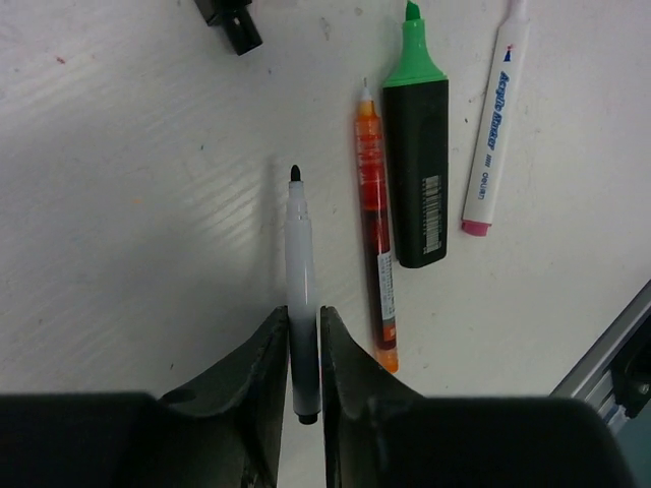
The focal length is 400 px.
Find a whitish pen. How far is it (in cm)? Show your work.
Location: (300, 244)
Edges: (295, 165), (310, 422)
Span in pixels = sqrt((310 - 295)^2 + (422 - 165)^2) = 257 px
Real span: about 8.6 cm
Distance from the camera = focal length * real span / span in pixels = 400 * 8.6 / 257 = 13.4 cm
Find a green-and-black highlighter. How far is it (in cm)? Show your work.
Location: (417, 173)
Edges: (385, 134), (448, 134)
Span in pixels = 448 - 385 = 63 px
Real span: about 2.5 cm
Distance from the camera = focal length * real span / span in pixels = 400 * 2.5 / 63 = 15.9 cm
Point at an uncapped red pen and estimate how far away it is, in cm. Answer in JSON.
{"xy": [375, 244], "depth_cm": 15.9}
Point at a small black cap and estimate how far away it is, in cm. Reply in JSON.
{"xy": [232, 22], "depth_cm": 11.3}
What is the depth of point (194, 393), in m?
0.07
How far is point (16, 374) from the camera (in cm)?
11.3
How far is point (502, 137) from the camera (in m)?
0.18
